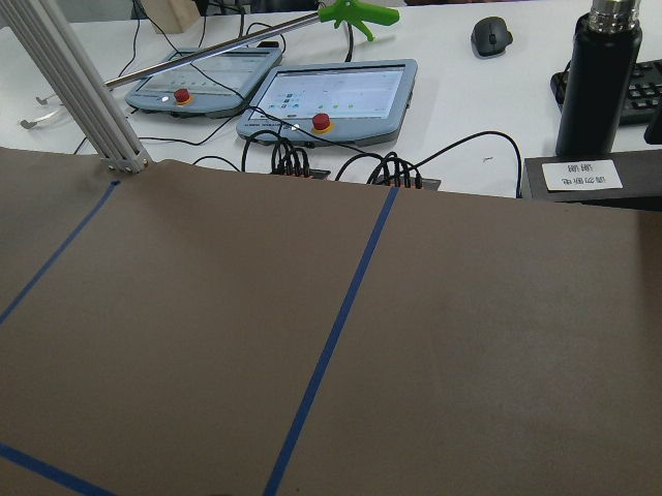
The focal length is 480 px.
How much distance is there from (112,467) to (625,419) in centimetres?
41.9

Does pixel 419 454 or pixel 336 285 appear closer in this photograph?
pixel 419 454

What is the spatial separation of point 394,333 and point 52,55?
0.510 m

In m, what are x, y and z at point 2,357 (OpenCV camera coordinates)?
(-0.360, 0.121, 0.521)

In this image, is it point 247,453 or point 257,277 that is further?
point 257,277

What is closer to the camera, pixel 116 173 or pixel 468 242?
pixel 468 242

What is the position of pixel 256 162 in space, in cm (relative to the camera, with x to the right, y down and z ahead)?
(-13.2, -14.5, 82.7)

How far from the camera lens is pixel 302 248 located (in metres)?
0.537

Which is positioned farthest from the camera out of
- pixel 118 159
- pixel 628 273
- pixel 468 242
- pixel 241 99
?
pixel 241 99

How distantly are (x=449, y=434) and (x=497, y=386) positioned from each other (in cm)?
5.7

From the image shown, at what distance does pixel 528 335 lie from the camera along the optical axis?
0.417 m

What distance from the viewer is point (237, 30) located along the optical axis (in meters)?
1.198

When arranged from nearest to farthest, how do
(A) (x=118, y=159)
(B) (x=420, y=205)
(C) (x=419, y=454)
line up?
(C) (x=419, y=454), (B) (x=420, y=205), (A) (x=118, y=159)

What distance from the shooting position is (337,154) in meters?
0.783

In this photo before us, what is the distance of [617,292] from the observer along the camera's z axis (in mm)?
426

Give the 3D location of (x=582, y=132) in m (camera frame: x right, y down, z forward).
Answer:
(0.329, -0.149, 0.627)

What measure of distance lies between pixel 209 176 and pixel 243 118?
0.253 metres

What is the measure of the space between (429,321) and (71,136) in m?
0.911

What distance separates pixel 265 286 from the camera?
20.16 inches

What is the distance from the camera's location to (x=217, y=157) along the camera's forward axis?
85.9 centimetres

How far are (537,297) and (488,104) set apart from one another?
1.537ft

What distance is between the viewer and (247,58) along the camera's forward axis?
102.1cm

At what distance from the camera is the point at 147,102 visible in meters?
0.988
